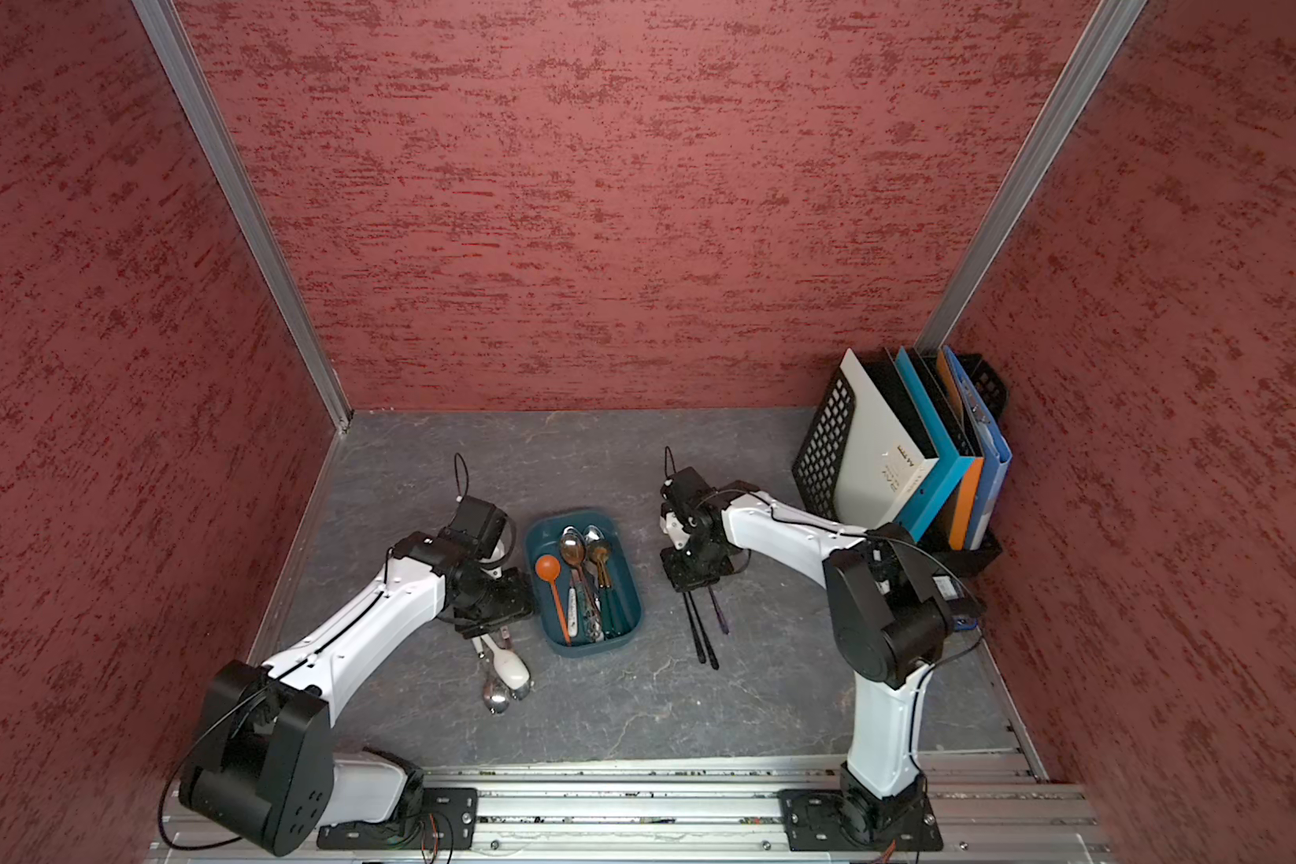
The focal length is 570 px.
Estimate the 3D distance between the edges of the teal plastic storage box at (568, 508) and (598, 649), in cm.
23.8
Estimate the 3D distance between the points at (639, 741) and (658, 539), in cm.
34.6
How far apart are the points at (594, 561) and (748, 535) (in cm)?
37.2
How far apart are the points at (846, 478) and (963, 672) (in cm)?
34.5
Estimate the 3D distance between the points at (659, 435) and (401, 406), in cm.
57.2
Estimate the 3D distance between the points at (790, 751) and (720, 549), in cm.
31.1
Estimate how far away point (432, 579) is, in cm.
57.5
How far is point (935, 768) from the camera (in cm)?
81.8
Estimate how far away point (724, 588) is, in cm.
97.7
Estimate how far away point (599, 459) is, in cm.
115.9
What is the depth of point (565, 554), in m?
0.98
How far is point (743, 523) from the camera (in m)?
0.68
